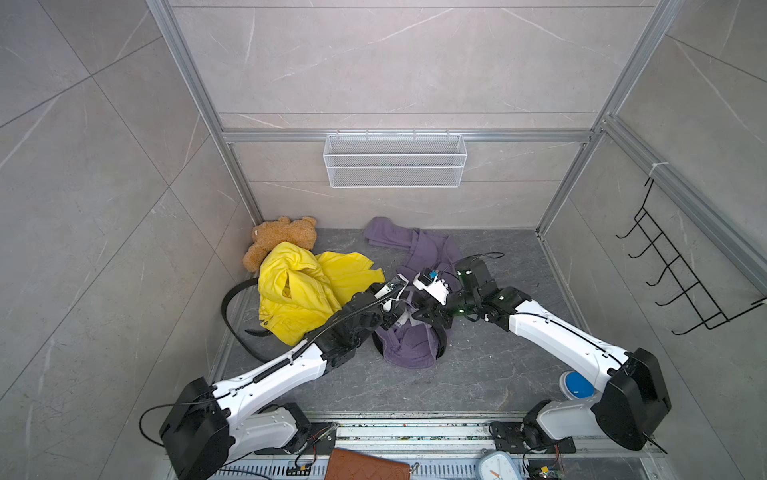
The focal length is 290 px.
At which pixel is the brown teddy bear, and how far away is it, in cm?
(303, 232), 108.8 cm
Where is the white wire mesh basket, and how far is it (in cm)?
(358, 166), 95.1 cm
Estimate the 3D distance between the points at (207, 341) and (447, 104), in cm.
102.4
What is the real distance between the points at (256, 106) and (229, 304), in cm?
65.5
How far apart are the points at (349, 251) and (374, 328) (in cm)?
54.7
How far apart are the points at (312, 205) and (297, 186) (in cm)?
10.4
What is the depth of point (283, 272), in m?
0.876
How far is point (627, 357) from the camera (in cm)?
44.4
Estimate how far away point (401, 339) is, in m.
0.894
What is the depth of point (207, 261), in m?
0.906
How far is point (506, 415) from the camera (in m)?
0.806
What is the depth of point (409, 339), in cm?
89.9
